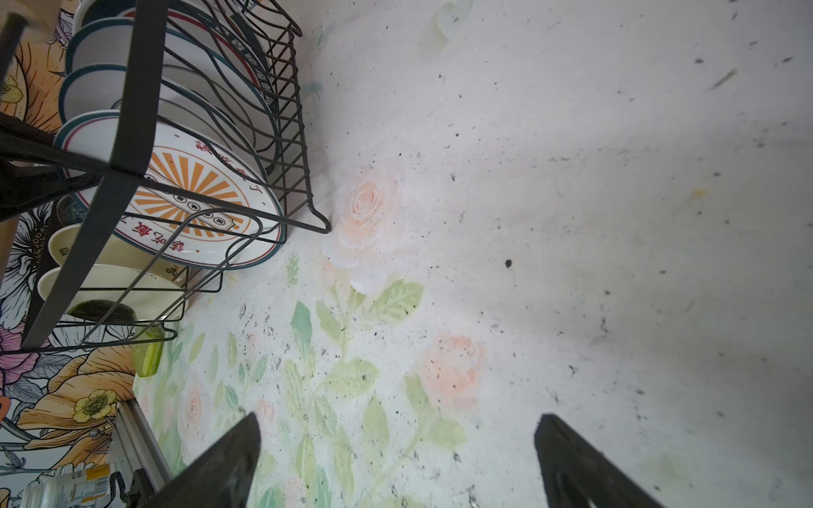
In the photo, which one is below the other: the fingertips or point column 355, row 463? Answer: Point column 355, row 463.
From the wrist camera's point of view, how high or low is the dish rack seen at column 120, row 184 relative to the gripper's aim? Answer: 5.7cm up.
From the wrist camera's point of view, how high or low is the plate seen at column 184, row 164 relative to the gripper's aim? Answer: 5.6cm up.
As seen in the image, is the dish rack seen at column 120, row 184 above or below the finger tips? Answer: Above.
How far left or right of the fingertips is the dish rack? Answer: 14.8cm to the left.
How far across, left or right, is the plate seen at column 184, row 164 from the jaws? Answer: 16.5cm to the left.
